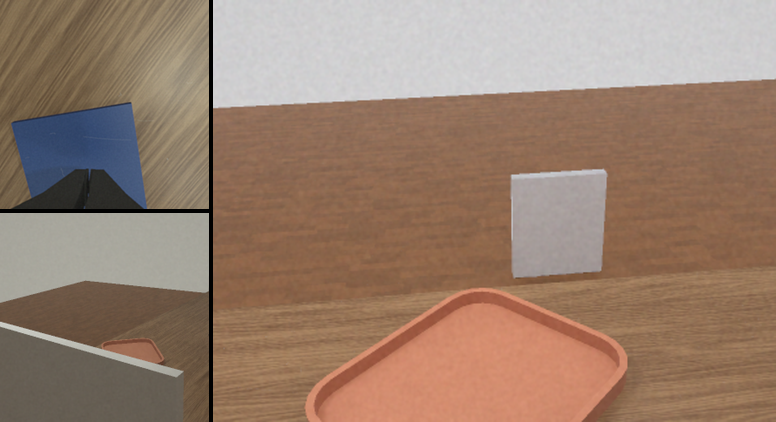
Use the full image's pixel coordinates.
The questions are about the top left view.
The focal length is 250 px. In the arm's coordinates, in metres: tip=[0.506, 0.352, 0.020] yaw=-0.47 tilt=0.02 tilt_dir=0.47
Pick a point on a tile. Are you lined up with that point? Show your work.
Tile: pixel (81, 148)
Spot straight below the gripper: (91, 164)
Error right in the image ≈ -0.007 m
Error up in the image ≈ 0.011 m
Image right, in the arm's axes = (cos(yaw), sin(yaw)) = (cos(-0.47), sin(-0.47)) = (0.892, -0.453)
Image up, in the arm's axes = (-sin(yaw), cos(yaw)) = (0.453, 0.892)
Move = error right × image right + error up × image up = -0.007 × (0.892, -0.453) + 0.011 × (0.453, 0.892) = (-0.001, 0.013) m
New position = tip + move = (0.506, 0.352) + (-0.001, 0.013) = (0.505, 0.365) m
Length of the move = √((-0.001)² + 0.013²) = 0.013 m
Lined up (within 0.02 m)? 0.013 < 0.02, so yes
